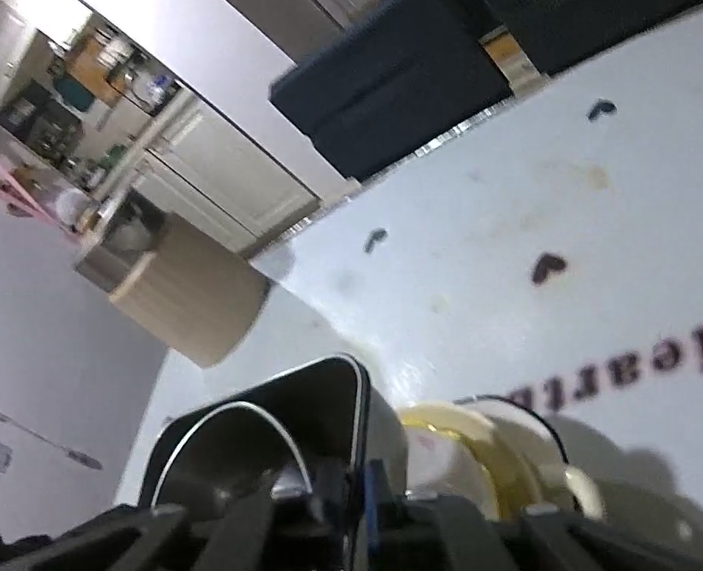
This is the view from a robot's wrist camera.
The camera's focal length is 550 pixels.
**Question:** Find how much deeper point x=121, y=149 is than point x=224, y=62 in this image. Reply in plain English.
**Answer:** That's about 0.8 meters.

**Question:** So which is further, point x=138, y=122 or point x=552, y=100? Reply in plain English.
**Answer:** That's point x=138, y=122.

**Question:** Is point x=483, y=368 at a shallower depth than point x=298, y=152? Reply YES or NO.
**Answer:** YES

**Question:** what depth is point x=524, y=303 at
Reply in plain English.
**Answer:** 0.3 meters.

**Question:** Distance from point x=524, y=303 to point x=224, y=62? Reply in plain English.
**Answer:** Just about 1.9 meters.

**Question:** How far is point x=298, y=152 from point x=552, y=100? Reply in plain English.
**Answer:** approx 1.9 meters

